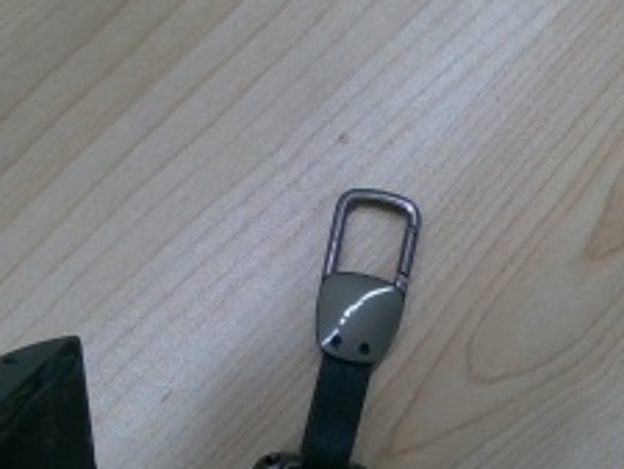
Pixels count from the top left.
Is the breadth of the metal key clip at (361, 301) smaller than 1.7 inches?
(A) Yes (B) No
(A)
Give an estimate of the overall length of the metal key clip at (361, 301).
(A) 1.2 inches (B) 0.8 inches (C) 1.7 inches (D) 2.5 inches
(C)
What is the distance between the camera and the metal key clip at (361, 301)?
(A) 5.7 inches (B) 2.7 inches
(A)
